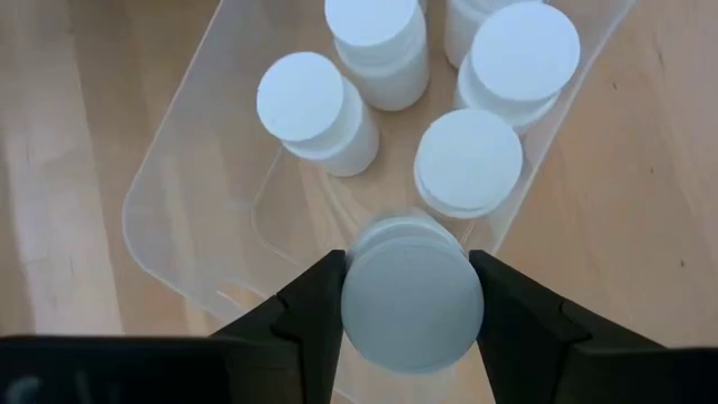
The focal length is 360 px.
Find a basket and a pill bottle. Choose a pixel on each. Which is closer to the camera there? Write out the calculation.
Basket: pixel (168, 225), depth ≈ 22.6 cm
Pill bottle: pixel (412, 305), depth ≈ 8.7 cm
Depths: 8.7 < 22.6
Answer: pill bottle
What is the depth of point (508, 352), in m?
0.077
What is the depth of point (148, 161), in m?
0.232
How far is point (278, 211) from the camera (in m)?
0.213
